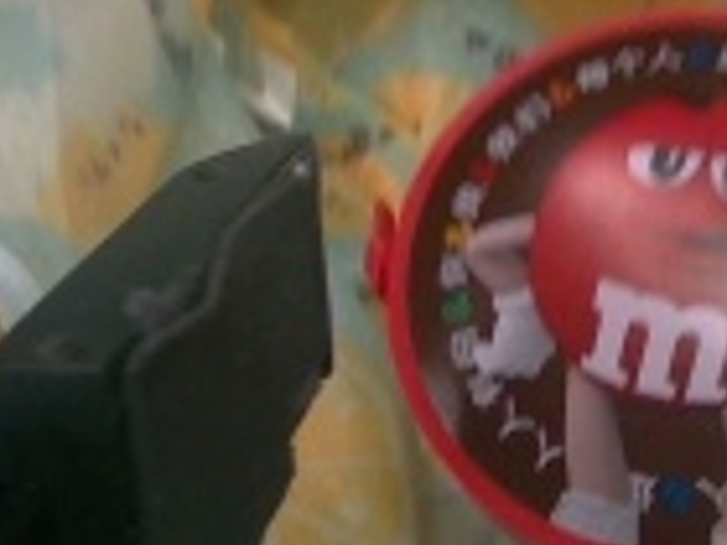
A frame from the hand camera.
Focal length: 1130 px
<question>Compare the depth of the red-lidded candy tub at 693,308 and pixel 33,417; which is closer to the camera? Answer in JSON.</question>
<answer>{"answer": "pixel 33,417"}</answer>
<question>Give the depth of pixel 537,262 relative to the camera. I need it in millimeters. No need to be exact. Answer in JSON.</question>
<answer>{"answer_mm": 117}</answer>
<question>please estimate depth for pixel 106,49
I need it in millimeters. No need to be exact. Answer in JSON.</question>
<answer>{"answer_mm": 168}</answer>
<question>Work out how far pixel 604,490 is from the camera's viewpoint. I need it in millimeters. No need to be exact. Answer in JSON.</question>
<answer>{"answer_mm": 107}</answer>
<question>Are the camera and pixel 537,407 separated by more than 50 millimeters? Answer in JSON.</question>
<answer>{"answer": true}</answer>
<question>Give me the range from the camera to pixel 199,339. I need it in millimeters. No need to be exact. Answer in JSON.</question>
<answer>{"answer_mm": 76}</answer>
